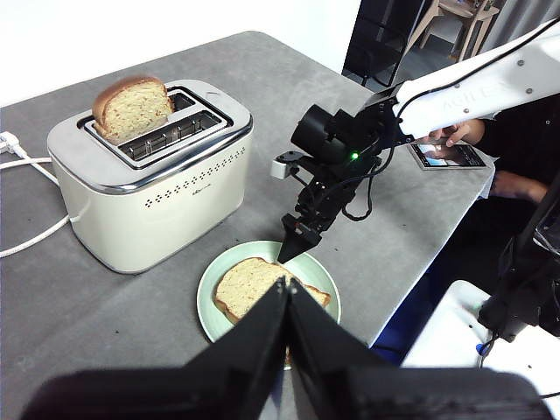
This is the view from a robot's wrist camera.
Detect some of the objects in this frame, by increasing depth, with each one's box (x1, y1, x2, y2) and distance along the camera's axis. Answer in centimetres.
white toaster: [47, 80, 253, 273]; 45.2 cm
bread slice: [92, 75, 173, 145]; 49.8 cm
green plate: [197, 241, 341, 342]; 52.7 cm
bread slice: [214, 257, 331, 324]; 56.4 cm

